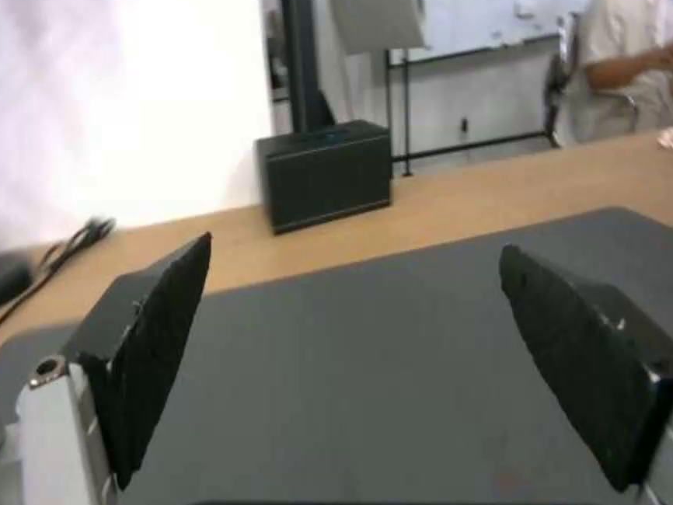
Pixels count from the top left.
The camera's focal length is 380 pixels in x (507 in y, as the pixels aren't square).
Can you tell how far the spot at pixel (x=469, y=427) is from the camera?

About 11 inches

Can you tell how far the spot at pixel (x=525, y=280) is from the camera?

About 5 inches

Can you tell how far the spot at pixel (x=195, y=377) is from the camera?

About 13 inches

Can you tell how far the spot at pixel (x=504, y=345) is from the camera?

About 13 inches

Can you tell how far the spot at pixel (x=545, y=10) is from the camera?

About 109 inches

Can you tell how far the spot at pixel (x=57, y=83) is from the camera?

About 24 inches

